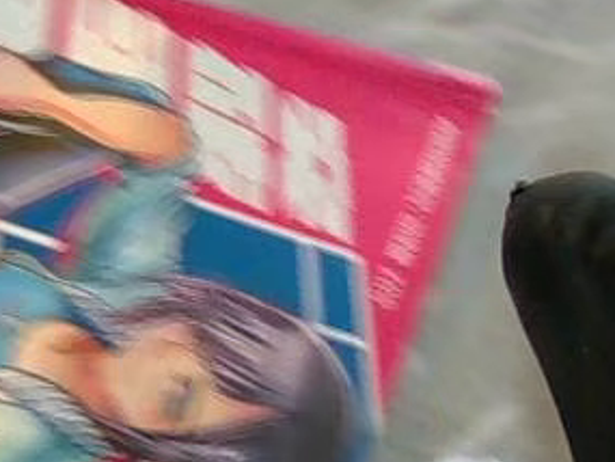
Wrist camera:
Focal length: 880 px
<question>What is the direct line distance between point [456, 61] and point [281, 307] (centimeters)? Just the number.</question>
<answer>8.3</answer>
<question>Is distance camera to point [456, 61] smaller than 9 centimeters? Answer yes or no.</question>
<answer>no</answer>
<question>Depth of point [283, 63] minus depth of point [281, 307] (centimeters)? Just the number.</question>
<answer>2.9</answer>
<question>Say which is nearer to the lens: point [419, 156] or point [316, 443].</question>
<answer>point [316, 443]</answer>
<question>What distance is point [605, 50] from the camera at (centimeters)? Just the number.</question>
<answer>22.0</answer>
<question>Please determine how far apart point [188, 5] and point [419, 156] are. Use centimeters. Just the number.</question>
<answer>6.7</answer>
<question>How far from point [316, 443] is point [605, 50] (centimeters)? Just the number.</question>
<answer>12.3</answer>
